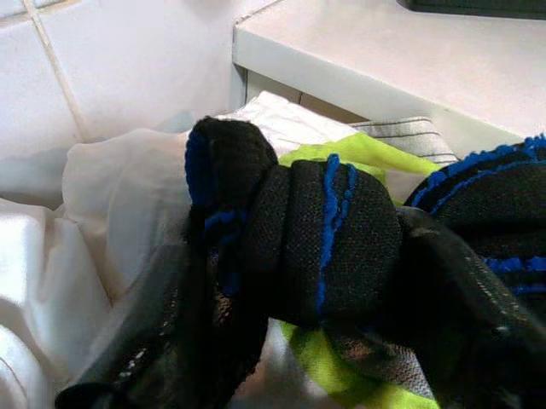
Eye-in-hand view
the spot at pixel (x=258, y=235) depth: 69 millimeters.
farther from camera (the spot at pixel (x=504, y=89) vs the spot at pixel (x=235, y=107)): The spot at pixel (x=235, y=107).
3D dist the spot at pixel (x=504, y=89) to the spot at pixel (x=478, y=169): 225 millimeters.
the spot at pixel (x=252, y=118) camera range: 227 millimeters.
